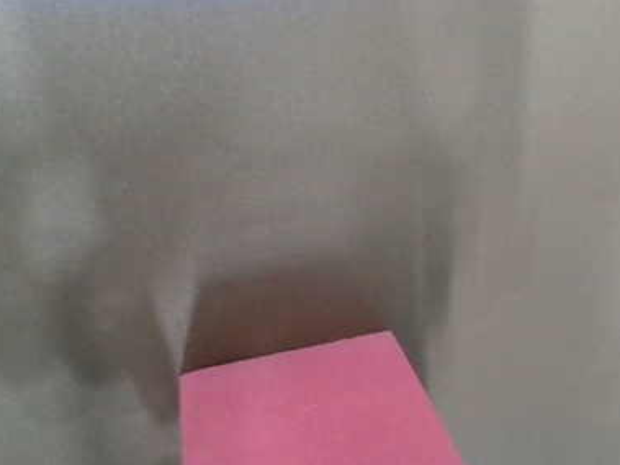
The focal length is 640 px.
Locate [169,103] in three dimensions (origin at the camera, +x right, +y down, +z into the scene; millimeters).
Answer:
(-31, -29, 146)

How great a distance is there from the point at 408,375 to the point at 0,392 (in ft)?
0.327

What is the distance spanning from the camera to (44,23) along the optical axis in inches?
5.23

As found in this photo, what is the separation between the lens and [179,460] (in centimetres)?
17.8

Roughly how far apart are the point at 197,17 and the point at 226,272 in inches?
2.43

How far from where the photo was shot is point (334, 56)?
0.514 feet

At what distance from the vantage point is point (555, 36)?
178 mm

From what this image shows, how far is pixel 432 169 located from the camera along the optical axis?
0.177 meters

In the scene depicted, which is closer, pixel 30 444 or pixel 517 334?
pixel 30 444

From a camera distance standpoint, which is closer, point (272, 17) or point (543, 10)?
point (272, 17)

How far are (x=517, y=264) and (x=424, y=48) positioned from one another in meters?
0.078

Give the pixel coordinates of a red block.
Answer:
[310,441]

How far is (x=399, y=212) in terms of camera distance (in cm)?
17.8

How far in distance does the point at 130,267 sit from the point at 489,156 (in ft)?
0.342

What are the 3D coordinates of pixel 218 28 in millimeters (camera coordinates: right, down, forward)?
(-20, -45, 145)

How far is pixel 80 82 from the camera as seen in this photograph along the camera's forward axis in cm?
13.9

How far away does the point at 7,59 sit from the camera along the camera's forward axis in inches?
5.22

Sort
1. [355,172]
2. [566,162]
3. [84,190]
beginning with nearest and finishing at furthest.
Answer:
[84,190] < [355,172] < [566,162]
